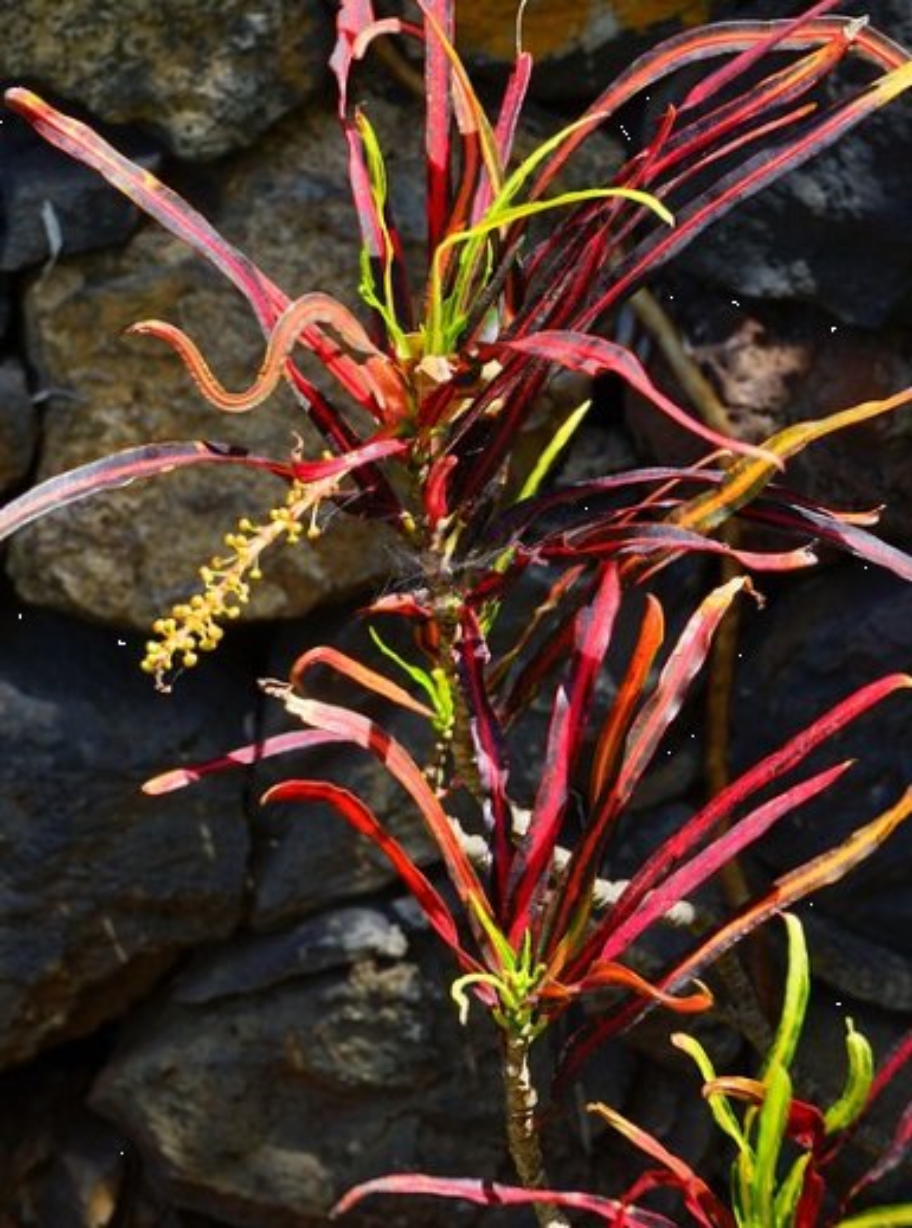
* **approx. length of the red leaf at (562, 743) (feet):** 0.7
